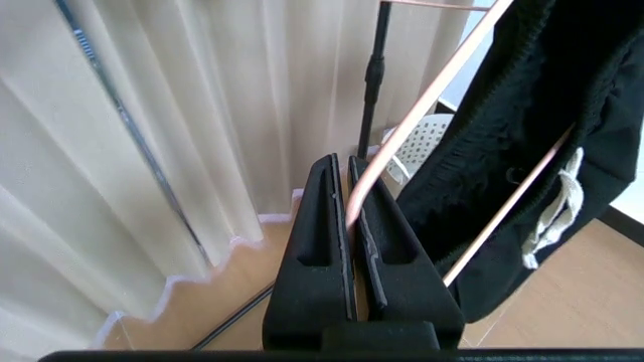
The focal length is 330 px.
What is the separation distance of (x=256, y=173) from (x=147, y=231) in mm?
342

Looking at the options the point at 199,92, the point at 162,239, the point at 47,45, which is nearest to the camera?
the point at 47,45

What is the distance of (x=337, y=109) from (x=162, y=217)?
0.605 m

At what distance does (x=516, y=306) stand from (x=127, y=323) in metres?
1.303

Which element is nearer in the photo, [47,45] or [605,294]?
[47,45]

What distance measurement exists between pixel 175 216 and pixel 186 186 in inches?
4.01

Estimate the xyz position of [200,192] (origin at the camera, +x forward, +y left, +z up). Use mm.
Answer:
(895, 320, -32)

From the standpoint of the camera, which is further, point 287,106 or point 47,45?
point 287,106

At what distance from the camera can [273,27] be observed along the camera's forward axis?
72.7cm

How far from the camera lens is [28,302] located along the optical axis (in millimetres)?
719

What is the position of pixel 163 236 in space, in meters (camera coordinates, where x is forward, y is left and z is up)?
(0.912, 0.430, -0.156)

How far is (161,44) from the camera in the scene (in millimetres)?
592

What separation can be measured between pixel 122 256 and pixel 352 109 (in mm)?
800

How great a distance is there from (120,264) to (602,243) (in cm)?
168.6

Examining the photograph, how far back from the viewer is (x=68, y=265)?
0.754 m

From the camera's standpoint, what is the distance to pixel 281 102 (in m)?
0.898

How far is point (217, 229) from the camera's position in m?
1.052

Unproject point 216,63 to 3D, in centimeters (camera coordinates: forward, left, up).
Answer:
(69.5, 21.4, 24.8)

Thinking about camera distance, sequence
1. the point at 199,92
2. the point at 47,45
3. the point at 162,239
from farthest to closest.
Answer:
the point at 162,239
the point at 199,92
the point at 47,45

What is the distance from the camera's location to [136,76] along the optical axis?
23.90 inches

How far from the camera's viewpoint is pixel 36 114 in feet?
1.792

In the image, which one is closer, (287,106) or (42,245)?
(42,245)

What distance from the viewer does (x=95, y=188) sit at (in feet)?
2.287
